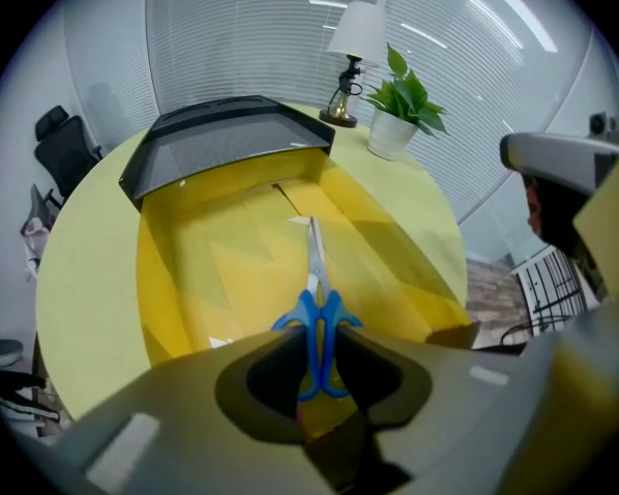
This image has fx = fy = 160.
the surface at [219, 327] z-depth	10.5 centimetres
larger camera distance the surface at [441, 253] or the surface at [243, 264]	the surface at [441, 253]
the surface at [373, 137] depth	29.1 centimetres
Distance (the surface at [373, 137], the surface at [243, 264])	36.5 centimetres
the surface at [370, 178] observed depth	25.7 centimetres
